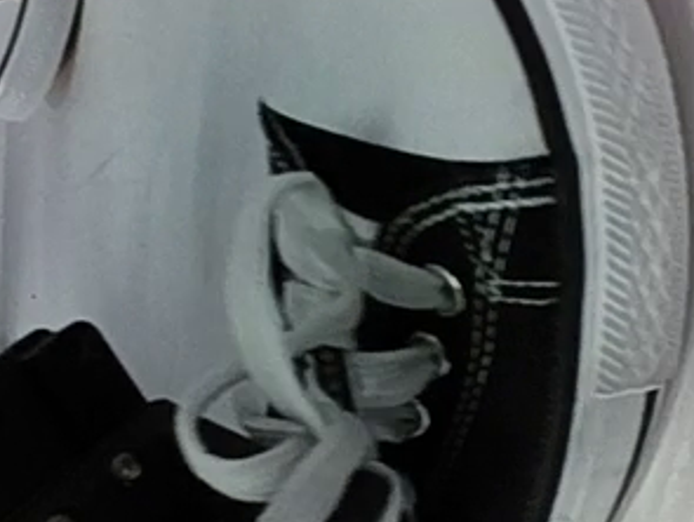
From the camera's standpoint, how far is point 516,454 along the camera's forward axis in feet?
0.423

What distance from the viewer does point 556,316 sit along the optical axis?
0.388 feet

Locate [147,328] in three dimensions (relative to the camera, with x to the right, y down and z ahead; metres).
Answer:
(-0.080, 0.027, 0.318)

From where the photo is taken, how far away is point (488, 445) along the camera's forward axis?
13.4 centimetres

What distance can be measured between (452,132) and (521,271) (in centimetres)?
2.3

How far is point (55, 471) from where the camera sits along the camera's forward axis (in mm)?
168

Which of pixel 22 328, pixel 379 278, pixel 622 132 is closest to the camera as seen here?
pixel 622 132

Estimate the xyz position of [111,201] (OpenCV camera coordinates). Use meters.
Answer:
(-0.102, -0.026, 0.342)

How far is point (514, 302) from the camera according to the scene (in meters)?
0.121

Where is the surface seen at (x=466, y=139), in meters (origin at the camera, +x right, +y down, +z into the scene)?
(0.018, -0.018, 0.120)

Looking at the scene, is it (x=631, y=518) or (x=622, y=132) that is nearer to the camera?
(x=622, y=132)

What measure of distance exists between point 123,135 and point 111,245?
0.169ft

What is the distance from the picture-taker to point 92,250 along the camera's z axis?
0.368 m

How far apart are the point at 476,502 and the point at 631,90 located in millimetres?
75

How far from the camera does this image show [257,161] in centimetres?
23.7

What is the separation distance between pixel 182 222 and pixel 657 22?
193mm

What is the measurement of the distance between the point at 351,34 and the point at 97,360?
9.5cm

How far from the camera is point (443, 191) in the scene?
0.403 feet

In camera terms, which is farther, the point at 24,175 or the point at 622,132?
the point at 24,175

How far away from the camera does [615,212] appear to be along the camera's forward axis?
0.372 feet

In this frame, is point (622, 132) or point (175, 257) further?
point (175, 257)

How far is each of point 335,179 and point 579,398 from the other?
0.057m

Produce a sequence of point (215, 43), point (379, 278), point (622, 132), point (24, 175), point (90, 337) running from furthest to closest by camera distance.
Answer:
point (24, 175), point (215, 43), point (90, 337), point (379, 278), point (622, 132)
